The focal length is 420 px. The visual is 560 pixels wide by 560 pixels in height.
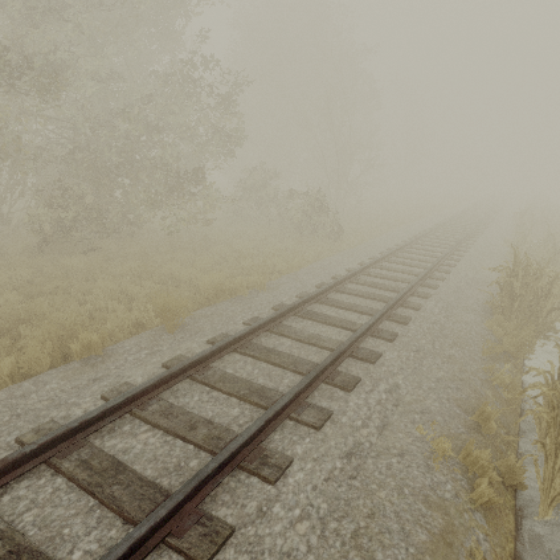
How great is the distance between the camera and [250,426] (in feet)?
15.4

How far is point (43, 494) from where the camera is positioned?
4004 mm

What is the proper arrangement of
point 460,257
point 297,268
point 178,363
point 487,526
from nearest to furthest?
point 487,526, point 178,363, point 297,268, point 460,257

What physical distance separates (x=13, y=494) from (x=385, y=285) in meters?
8.59

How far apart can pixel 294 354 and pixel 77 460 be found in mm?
3414

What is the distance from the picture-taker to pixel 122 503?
3883 mm

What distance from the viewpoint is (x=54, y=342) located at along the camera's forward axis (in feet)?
23.2

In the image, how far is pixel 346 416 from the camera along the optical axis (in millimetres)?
5389

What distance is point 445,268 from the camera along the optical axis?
13195mm

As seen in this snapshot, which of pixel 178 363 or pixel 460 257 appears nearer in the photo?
pixel 178 363

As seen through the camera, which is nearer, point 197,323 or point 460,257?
point 197,323

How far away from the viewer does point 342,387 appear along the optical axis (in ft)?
19.5

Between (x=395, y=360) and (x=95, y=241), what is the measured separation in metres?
12.0

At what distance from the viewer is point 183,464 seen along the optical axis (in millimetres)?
4450

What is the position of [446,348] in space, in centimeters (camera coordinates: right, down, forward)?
(305, 121, 782)

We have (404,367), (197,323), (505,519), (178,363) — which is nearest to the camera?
(505,519)

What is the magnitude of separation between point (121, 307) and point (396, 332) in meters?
5.82

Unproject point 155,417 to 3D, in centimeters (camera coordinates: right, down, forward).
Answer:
(-140, 153, 504)

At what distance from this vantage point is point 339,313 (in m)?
8.79

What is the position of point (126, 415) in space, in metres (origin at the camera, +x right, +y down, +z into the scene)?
(-1.77, 1.53, 5.16)

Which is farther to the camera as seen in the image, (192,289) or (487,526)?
(192,289)

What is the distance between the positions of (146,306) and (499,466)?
6878mm

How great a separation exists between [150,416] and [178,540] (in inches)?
67.0
